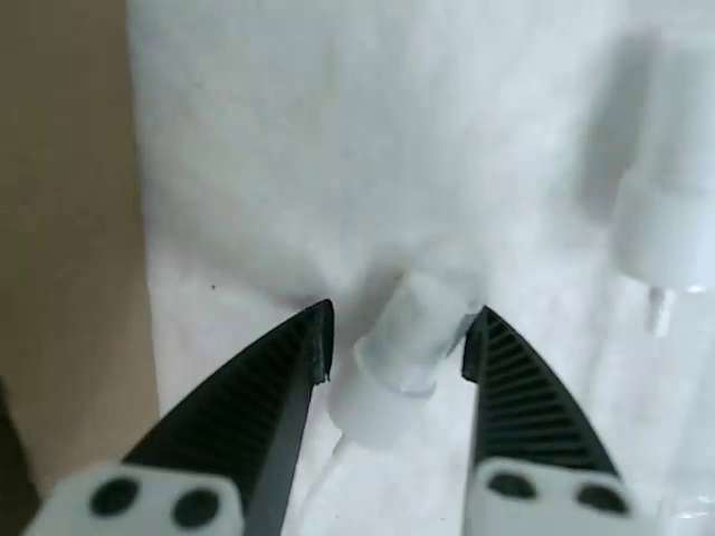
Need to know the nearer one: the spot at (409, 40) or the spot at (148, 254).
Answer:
the spot at (409, 40)
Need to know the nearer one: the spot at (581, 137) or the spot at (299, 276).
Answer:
the spot at (581, 137)
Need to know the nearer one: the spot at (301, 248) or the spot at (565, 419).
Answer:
the spot at (565, 419)
